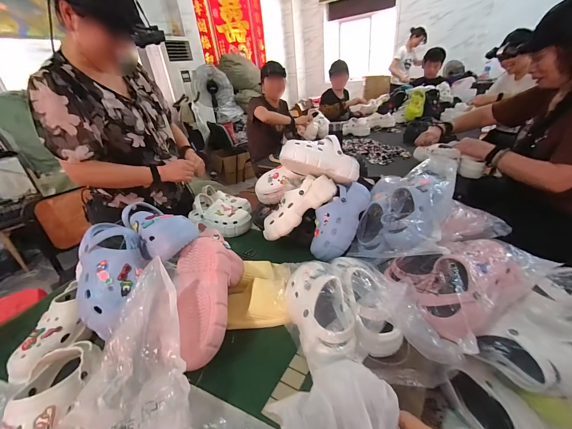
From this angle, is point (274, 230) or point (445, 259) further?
point (274, 230)

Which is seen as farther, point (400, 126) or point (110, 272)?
point (400, 126)

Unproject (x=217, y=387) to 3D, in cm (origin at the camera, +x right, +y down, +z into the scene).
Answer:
(-13.3, 33.7, 50.6)

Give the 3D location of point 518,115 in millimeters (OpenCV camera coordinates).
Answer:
(1081, -459, 1208)

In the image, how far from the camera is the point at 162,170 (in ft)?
3.02

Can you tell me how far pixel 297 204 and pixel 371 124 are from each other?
65.60 inches

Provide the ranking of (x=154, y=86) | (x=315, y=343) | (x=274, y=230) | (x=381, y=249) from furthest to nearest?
(x=154, y=86) → (x=274, y=230) → (x=381, y=249) → (x=315, y=343)

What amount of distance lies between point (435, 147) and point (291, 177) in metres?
0.69

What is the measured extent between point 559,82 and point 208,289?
53.07 inches

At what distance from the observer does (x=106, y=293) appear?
0.48 meters

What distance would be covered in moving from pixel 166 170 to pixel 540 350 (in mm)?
1068

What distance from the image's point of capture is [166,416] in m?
0.37

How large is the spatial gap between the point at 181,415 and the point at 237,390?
150 mm

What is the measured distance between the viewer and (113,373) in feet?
1.38

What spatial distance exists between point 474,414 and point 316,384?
0.38 meters

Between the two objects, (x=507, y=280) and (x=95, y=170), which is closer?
(x=507, y=280)

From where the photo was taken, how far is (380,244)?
2.402 ft

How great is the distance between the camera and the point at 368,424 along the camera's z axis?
12.42 inches

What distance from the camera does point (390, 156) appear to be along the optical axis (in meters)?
1.40

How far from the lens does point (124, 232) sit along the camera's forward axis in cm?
54.9

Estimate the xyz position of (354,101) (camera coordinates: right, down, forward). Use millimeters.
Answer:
(615, -1009, 2323)

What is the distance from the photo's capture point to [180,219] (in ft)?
1.91

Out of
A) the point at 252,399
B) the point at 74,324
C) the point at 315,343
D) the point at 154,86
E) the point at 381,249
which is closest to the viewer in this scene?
the point at 315,343
